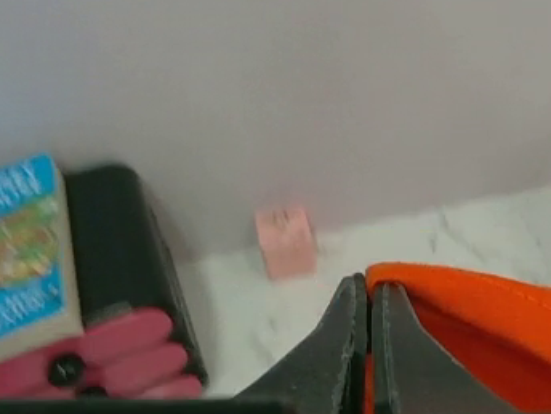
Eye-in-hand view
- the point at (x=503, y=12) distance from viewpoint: 612 mm.
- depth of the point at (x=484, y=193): 802 mm.
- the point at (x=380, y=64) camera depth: 639 mm.
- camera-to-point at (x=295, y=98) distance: 656 mm.
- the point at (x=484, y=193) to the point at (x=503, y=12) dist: 266 mm.
